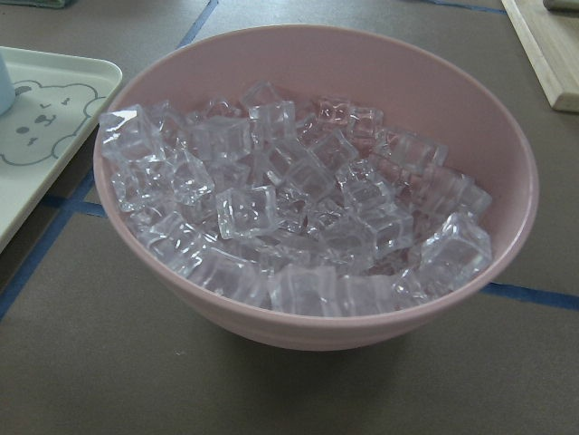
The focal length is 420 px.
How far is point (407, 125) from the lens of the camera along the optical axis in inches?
10.54

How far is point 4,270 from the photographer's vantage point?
9.95 inches

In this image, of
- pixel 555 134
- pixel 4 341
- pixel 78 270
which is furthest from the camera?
pixel 555 134

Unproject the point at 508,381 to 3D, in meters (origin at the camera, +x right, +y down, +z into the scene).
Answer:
(0.117, 0.086, 0.224)

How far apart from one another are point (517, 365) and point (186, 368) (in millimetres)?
179

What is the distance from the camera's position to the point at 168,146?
21.0 cm

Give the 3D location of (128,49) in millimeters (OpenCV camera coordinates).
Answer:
(-158, -168, 413)

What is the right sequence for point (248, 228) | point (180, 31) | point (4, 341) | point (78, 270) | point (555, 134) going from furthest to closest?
point (180, 31) → point (555, 134) → point (78, 270) → point (4, 341) → point (248, 228)

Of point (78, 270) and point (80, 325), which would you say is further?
point (78, 270)

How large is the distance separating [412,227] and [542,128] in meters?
0.220

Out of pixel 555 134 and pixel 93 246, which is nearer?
pixel 93 246

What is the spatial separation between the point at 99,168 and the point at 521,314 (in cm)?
24.2

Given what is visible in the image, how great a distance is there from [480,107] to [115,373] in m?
0.241

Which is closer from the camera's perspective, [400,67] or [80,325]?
[80,325]

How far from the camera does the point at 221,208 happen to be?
200 millimetres

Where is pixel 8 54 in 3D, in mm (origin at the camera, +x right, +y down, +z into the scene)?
(-259, -152, 385)

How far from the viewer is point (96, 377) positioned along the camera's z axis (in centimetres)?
21.6

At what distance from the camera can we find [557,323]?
247 mm

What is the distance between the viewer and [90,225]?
0.276m

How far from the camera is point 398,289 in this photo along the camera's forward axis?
0.586 feet

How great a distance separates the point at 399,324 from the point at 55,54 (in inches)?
15.43

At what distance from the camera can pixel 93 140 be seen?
328 mm

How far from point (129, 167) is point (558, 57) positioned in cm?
42.3
